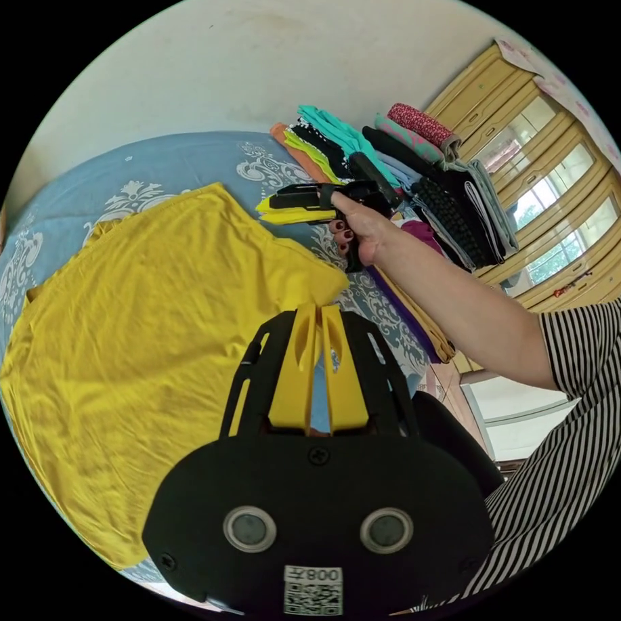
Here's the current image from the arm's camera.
Looking at this photo, what's the depth of the point at 207,183 in inches? Number only.
15.8
Looking at this photo, what's the depth of the point at 179,359 in inches? Number only.
9.4
Looking at this photo, what's the depth of the point at 183,295 in inches? Number only.
10.9
Looking at this photo, what's the depth of the point at 290,169 in inches? Number only.
22.8
